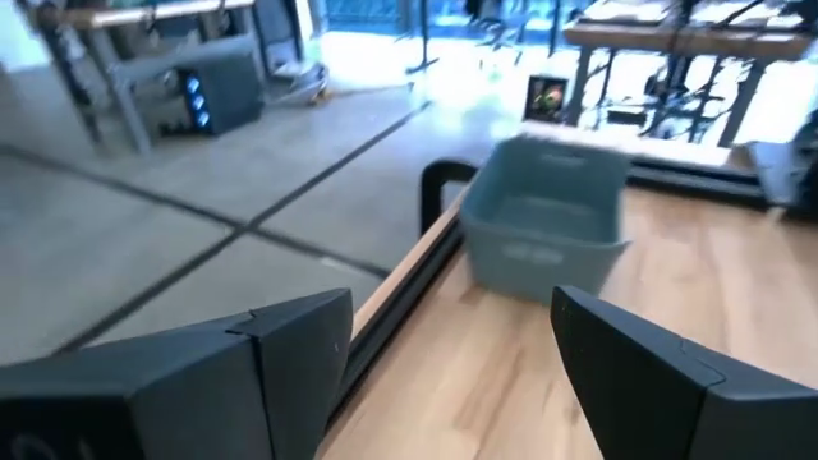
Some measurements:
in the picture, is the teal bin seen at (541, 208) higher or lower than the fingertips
The teal bin seen at (541, 208) is higher in the picture.
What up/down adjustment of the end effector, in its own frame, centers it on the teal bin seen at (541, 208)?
The gripper should go 3.3 in down.
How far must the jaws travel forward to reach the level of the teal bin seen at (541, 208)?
15.0 in along the approach axis.
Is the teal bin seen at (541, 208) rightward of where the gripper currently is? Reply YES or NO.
YES
